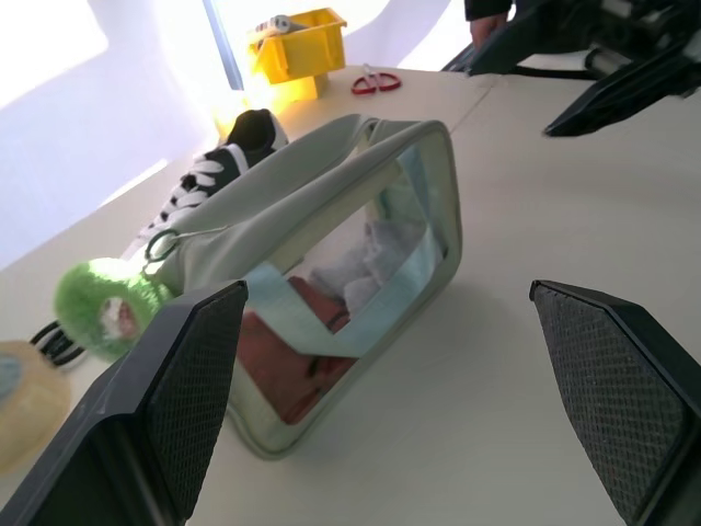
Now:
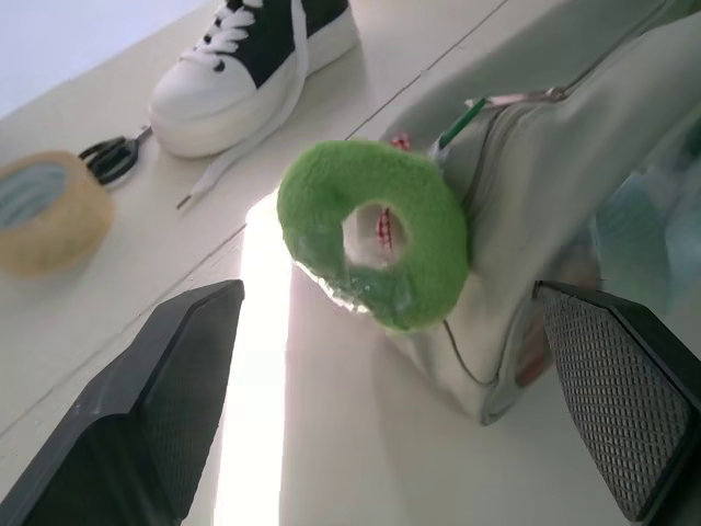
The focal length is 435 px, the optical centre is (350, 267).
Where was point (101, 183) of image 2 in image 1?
[56, 365]
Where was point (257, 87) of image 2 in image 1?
hidden
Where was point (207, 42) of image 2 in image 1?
[164, 219]
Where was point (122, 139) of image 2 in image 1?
hidden
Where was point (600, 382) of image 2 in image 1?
on the gripper
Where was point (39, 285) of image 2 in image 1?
out of view
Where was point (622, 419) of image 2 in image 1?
on the gripper
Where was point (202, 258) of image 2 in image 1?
hidden
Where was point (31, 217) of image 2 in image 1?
out of view
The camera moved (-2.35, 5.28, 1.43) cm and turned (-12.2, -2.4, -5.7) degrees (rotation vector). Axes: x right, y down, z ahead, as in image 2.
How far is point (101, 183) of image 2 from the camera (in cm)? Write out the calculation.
Match in image 1: (56, 365)
Lens distortion: small
Corrected for the turn = (56, 365) rotated by (12.2, 2.4, 5.7) degrees = (83, 242)
Shift in y = 242 − 183 = 59 px
Pixels from centre = 242 − 267 = -25 px
Depth = (focal length × move down − pixels from centre × move ahead) ÷ shift = (435 × 5.28 − (-25) × 1.43) ÷ 59 = (2296.8 − (-35.75)) ÷ 59 = 2332.55 ÷ 59 = 39.5 cm
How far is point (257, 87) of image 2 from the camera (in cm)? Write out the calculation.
Match in image 1: hidden, so can't triangulate
Depth by eye ≈ 38.1 cm
